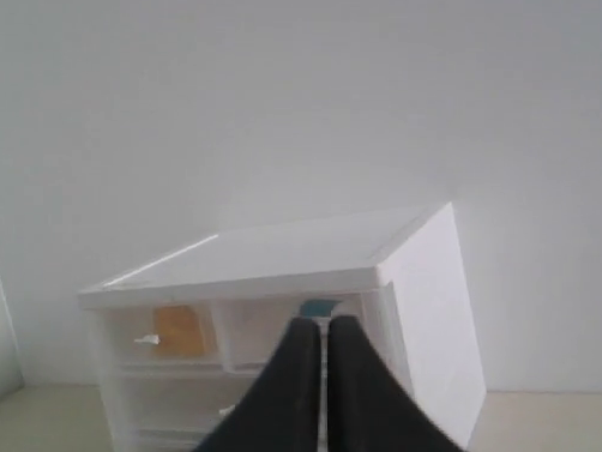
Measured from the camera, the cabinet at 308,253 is 57.7 centimetres away.
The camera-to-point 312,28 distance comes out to 70.9 centimetres.
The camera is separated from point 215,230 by 84.5 centimetres.
